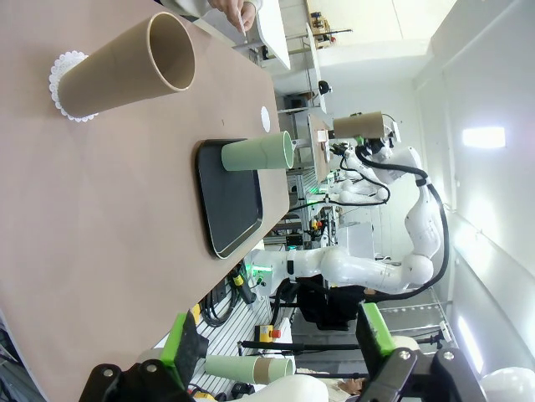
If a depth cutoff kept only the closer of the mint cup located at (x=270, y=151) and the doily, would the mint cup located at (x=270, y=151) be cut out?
yes
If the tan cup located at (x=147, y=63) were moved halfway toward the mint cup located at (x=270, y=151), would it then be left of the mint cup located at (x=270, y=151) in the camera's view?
yes
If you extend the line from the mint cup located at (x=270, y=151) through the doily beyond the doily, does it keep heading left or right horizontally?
left
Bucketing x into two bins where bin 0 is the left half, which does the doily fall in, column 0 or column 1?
column 0
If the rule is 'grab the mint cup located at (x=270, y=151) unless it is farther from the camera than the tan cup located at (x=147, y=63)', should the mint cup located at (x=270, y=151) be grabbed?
no
